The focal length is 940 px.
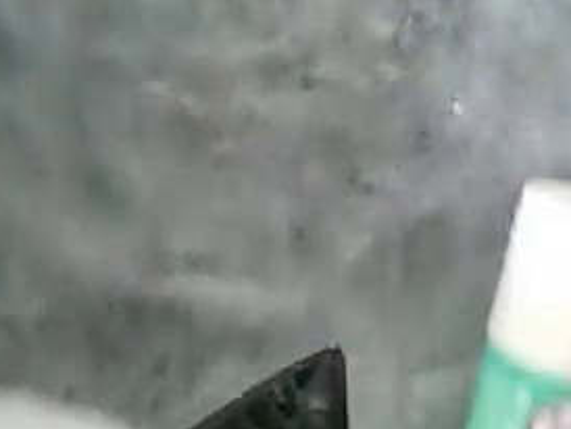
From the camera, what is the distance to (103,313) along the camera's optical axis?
0.475ft

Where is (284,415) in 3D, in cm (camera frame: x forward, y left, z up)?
(11.6, 0.0, -2.5)

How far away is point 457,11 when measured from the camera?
128 millimetres

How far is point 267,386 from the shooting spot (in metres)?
0.120

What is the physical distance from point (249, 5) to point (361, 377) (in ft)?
0.187

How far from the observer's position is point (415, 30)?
12.9 centimetres

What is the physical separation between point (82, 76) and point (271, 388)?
5.2cm

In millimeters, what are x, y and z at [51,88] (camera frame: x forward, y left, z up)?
(138, 32, 17)

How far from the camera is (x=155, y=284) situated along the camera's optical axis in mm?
143

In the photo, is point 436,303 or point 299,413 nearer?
point 299,413

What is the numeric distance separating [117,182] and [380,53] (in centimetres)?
4.2

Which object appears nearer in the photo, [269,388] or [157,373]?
[269,388]

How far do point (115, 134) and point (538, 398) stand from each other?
0.069 meters

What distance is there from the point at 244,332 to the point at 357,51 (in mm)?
45

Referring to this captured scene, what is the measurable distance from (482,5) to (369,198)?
0.032 meters

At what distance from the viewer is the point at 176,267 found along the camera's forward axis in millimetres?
142

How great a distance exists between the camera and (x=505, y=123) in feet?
0.428

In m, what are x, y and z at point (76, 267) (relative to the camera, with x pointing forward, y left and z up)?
(0.144, 0.030, -0.008)

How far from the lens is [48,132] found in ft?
0.456

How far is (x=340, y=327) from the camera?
0.141 m
